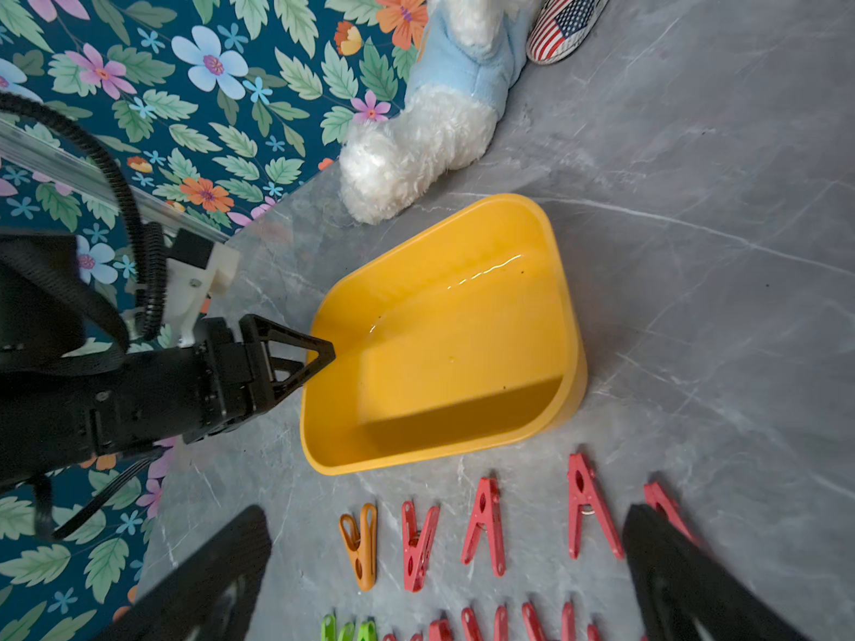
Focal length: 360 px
Euclidean distance to the orange clothespin near 362,538 from fingertips: 25.2 centimetres
Euclidean distance to the yellow box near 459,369 from fingertips: 21.7 centimetres
Euclidean distance to the red clothespin near 488,500 from fingertips: 17.9 centimetres
